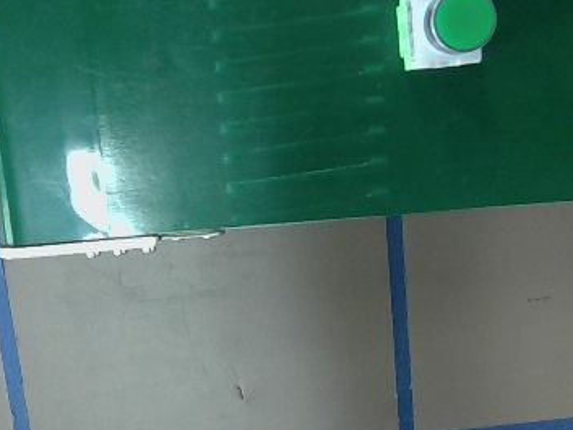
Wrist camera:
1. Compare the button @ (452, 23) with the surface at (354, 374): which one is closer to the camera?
the button @ (452, 23)
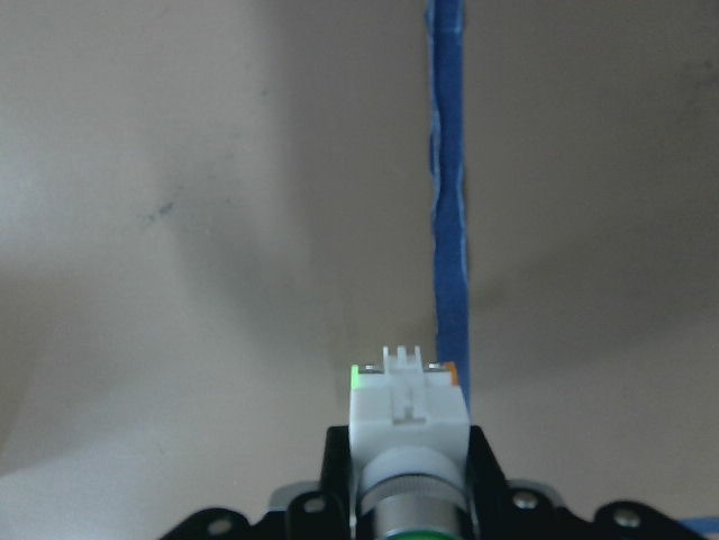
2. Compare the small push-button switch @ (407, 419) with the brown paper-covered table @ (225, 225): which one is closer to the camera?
the small push-button switch
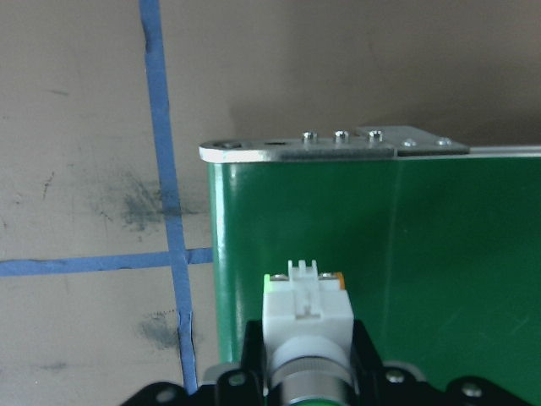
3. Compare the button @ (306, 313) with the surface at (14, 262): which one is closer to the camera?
the button @ (306, 313)
